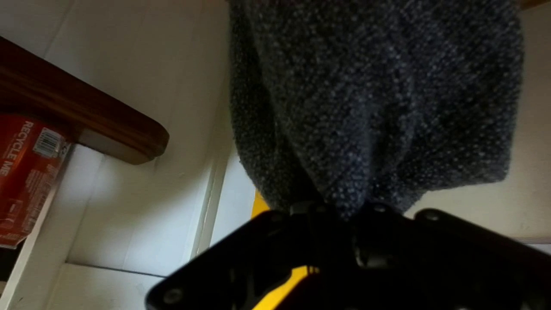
- How far away from the viewer does pixel (377,253) sit (mm)?
= 113
- Please report the distance between the lens and pixel (277,217). Measure in mm.
= 118
- Estimate the distance between the camera and pixel (337,206). Measure in mm.
= 128
- Estimate the distance between the camera and pixel (278,230). Measure in mm.
= 112
